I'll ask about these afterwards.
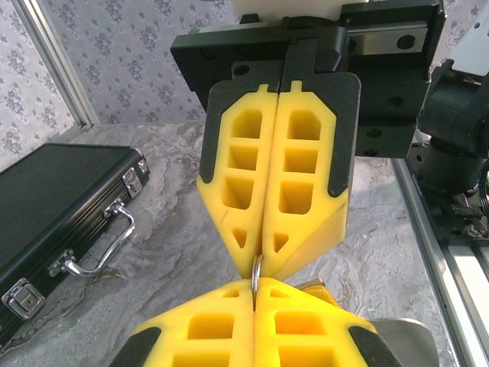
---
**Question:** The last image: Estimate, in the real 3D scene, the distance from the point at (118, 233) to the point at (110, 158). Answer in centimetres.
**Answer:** Approximately 11.6 cm.

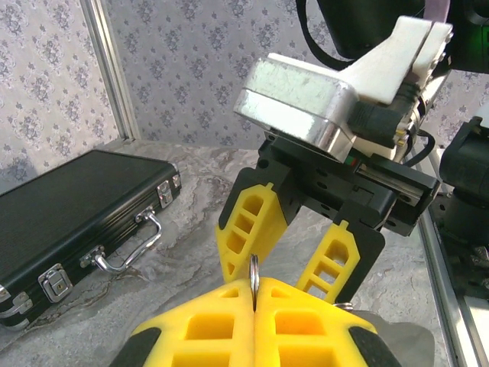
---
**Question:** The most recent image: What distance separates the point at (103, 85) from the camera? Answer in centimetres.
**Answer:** Somewhere near 79.0 cm.

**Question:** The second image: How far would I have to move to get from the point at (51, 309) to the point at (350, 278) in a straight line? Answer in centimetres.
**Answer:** It's about 35.1 cm.

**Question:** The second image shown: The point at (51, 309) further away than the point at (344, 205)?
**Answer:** Yes.

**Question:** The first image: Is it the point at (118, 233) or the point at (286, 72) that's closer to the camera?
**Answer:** The point at (286, 72) is the nearer one.

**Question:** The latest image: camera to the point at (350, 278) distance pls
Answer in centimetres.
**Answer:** I'd say 14.0 cm.

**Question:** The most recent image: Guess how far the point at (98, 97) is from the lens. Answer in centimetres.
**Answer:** Approximately 77.7 cm.

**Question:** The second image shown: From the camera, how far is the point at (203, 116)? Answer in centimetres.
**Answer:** Close to 78.0 cm.

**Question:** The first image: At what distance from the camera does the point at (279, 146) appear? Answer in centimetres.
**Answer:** Approximately 9.8 cm.

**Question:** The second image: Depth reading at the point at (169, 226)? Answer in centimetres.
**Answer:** Close to 46.1 cm.

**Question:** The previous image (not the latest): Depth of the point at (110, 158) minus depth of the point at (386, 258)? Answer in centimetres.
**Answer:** It's 12.4 cm deeper.

